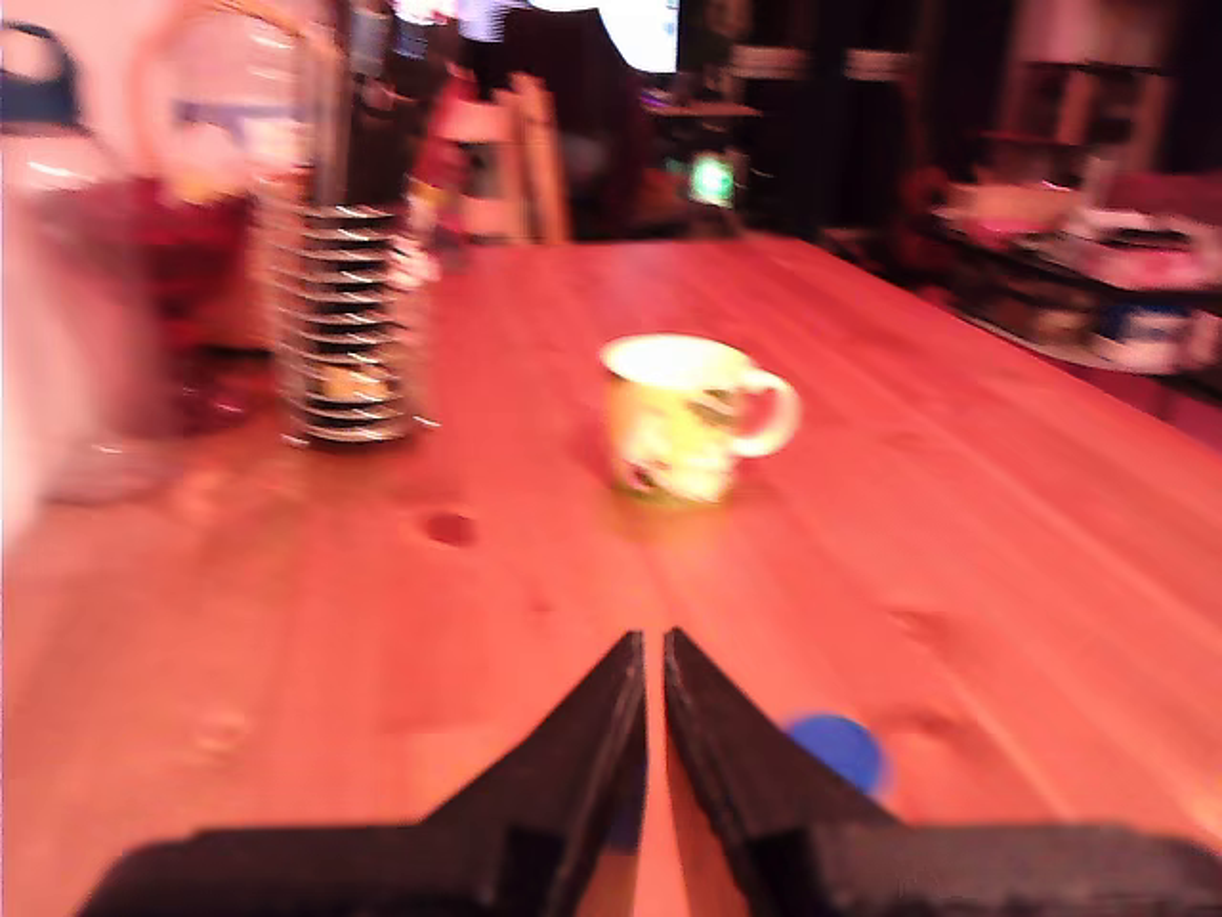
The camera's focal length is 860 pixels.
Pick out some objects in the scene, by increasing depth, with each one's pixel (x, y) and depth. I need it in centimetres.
blue round object: [842, 744]; 31.8 cm
yellow mug: [674, 402]; 46.8 cm
clear plastic bottle: [88, 415]; 48.8 cm
metal wire utensil holder: [344, 344]; 50.4 cm

